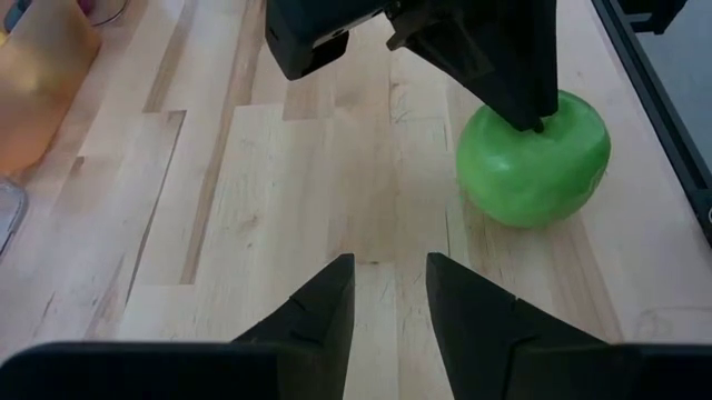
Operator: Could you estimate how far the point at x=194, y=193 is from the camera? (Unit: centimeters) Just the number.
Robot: 26.9
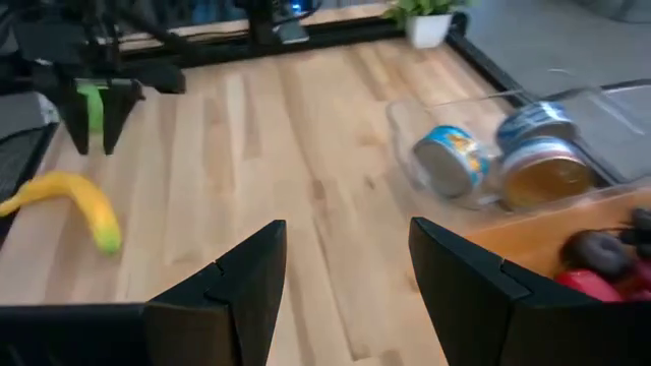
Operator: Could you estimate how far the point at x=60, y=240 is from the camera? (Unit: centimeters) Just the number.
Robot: 38.6
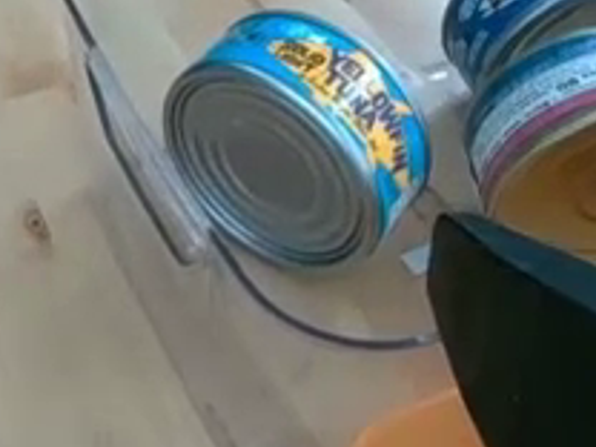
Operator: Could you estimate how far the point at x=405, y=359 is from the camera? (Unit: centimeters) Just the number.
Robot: 33.2
